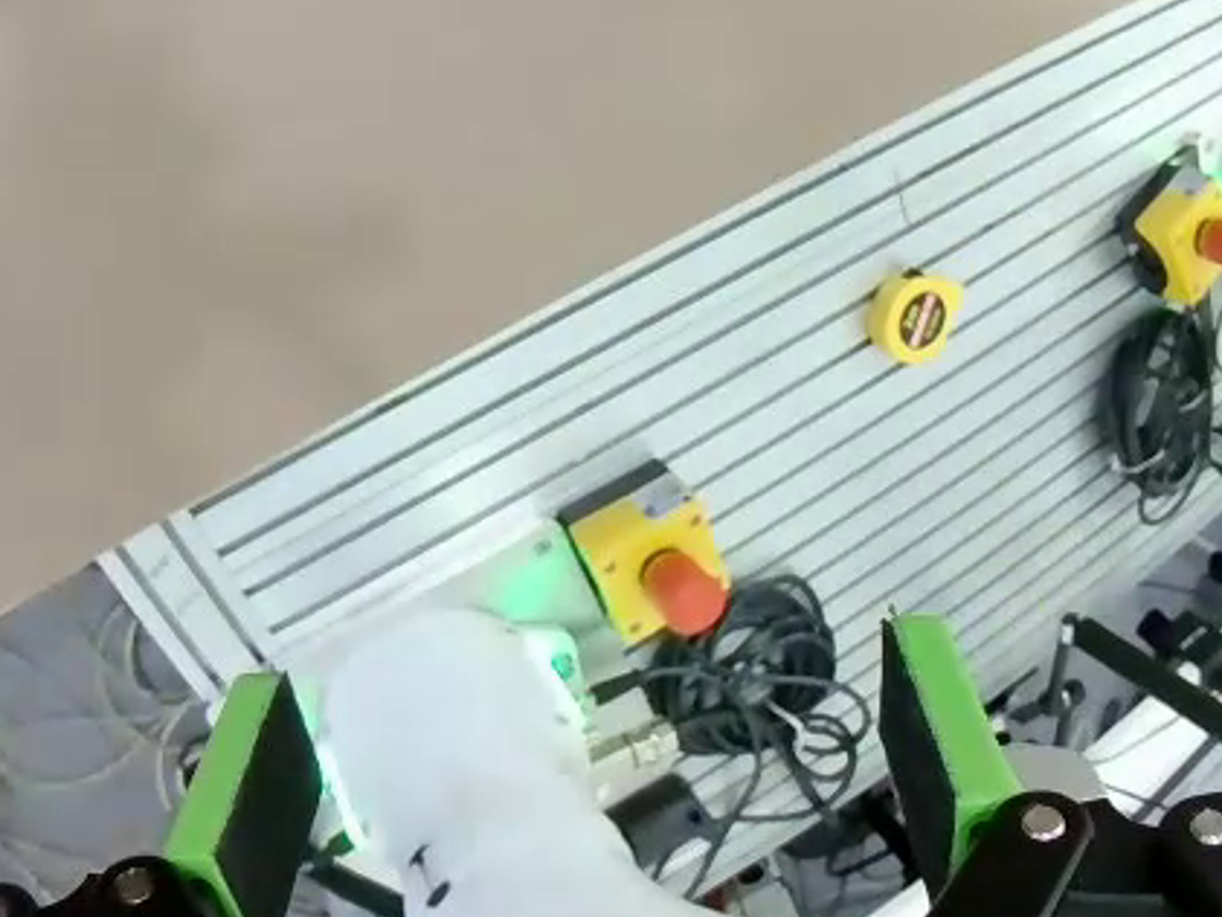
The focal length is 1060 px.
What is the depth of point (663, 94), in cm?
42.1
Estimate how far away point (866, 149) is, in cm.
63.2
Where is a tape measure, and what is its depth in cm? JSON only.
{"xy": [912, 306], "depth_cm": 66.5}
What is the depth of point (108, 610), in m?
1.338
